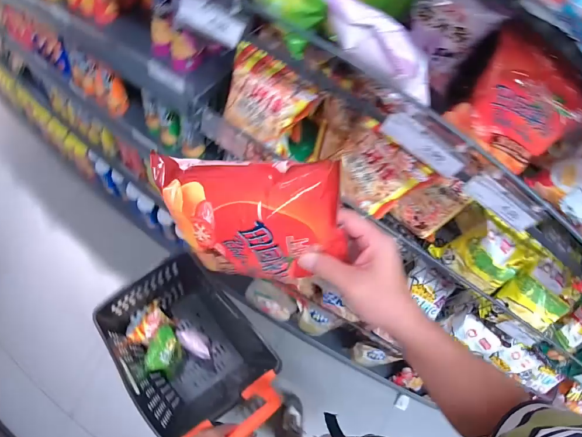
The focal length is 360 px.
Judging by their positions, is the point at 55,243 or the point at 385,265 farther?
the point at 55,243

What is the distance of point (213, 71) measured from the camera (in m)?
0.687

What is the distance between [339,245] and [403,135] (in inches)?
5.97

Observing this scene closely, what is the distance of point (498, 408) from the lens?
0.328 m

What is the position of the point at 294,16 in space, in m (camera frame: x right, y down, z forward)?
(-0.006, -0.276, 0.441)

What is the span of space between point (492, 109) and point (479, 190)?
0.113 metres

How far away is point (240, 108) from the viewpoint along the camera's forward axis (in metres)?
0.590

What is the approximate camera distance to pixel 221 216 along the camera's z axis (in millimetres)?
307

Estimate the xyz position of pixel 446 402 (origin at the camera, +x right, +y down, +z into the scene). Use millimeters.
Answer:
(172, 212, 346)

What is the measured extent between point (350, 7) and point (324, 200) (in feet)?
0.756

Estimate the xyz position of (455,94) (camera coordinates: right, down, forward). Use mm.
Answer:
(214, -170, 425)

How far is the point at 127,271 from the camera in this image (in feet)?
4.228

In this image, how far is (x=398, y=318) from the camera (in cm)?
33.5

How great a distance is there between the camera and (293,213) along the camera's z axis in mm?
292

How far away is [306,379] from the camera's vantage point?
4.374 ft

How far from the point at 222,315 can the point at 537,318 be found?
112.5cm

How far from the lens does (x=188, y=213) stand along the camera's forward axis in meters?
0.317

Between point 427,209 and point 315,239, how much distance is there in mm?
400

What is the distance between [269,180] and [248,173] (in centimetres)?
2.1
